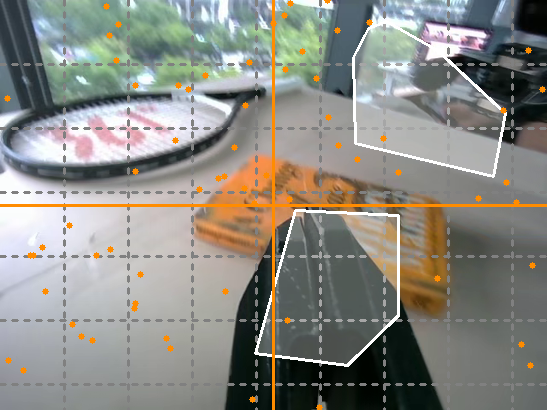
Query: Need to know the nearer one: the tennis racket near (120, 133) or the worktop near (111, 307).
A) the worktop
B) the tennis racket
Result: A
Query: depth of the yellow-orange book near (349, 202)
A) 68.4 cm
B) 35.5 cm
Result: B
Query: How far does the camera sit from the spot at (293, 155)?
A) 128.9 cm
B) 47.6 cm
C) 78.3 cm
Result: B
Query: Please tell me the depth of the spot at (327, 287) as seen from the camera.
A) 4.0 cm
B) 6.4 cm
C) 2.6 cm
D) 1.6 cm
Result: B
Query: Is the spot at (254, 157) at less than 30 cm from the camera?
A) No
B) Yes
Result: A
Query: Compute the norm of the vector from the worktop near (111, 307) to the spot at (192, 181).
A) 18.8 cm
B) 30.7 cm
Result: A
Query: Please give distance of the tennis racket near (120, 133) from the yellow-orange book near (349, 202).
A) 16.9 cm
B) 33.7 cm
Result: B
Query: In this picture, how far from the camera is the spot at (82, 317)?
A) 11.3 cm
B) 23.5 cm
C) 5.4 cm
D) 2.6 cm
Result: B
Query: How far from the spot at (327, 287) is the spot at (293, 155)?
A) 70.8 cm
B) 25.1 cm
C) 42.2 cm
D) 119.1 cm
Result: C
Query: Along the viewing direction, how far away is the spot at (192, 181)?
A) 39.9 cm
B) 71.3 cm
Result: A
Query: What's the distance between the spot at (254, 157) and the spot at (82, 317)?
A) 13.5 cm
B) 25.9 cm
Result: B
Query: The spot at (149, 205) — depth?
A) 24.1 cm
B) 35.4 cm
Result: B
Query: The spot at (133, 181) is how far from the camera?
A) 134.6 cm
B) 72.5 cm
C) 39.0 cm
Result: C
